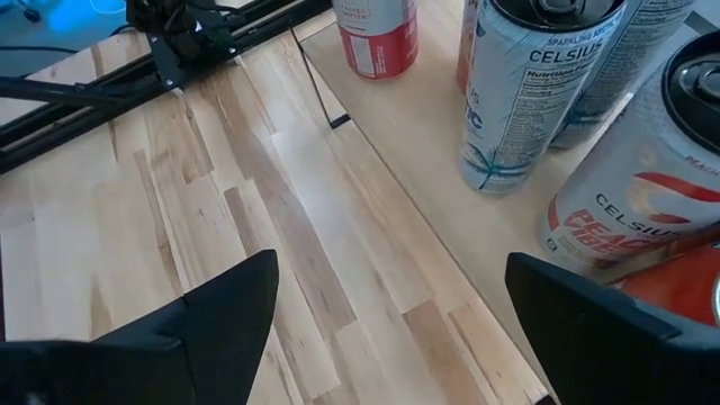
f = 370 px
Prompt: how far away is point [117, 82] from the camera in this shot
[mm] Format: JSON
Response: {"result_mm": 580}

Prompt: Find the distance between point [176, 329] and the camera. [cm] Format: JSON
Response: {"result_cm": 6.1}

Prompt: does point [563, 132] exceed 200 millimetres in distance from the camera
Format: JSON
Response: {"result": true}

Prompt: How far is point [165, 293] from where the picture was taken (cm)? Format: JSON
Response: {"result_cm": 44.6}

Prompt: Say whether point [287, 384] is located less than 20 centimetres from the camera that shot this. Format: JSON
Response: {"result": false}

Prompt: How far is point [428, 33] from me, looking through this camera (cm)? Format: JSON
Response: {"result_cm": 34.8}

